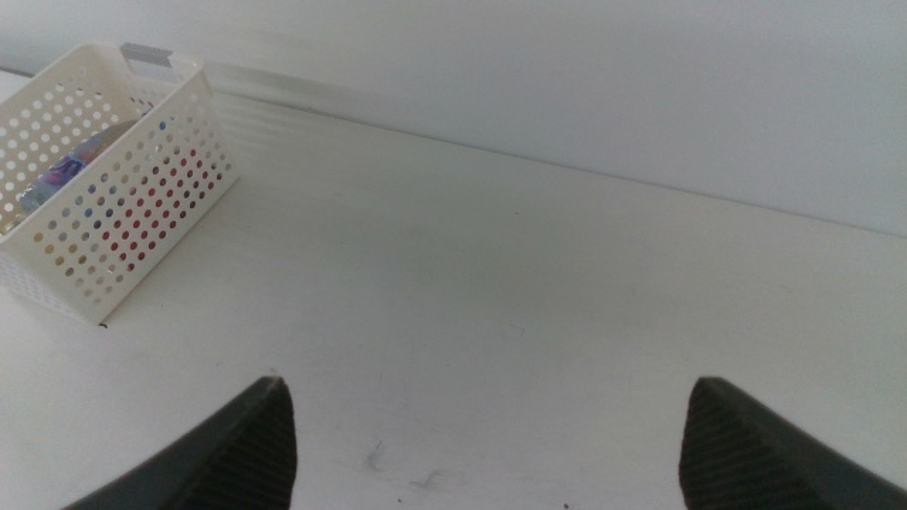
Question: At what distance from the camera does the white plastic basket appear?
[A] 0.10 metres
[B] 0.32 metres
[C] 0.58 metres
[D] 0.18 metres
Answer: C

